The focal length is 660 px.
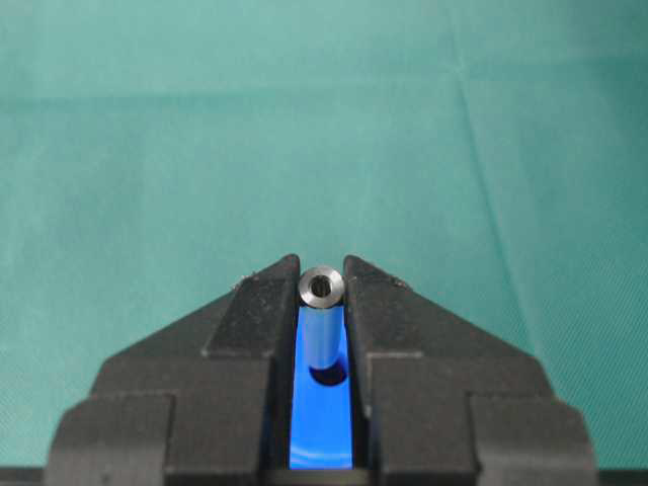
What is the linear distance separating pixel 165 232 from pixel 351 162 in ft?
0.30

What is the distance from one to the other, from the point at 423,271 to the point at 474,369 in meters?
0.19

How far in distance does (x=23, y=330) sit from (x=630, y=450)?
243 millimetres

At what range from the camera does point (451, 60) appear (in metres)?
0.34

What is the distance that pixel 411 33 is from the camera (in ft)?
1.13

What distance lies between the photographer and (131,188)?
300 millimetres

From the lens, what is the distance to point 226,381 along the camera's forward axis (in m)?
0.09

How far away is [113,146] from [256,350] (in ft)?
0.78

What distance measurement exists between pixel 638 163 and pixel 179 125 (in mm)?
219

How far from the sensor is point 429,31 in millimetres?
347

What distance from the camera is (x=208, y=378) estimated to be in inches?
3.50

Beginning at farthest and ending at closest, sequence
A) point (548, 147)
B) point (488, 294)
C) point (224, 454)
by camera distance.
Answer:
1. point (548, 147)
2. point (488, 294)
3. point (224, 454)

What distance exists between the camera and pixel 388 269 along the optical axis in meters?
0.28

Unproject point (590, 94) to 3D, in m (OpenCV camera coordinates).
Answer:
(0.136, -0.079, 0.329)

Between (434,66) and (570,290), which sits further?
(434,66)

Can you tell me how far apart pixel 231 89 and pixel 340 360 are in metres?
0.17

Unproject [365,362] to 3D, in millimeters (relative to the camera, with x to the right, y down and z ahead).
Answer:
(7, 17, 102)

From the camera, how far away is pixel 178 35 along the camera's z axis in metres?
0.34

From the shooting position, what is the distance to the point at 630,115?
32.3 cm

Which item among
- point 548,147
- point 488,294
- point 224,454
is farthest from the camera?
point 548,147

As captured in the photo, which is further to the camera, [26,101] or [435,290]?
[26,101]

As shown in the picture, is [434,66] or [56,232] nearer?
[56,232]

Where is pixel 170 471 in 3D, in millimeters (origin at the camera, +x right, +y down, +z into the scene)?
(-18, 26, 78)
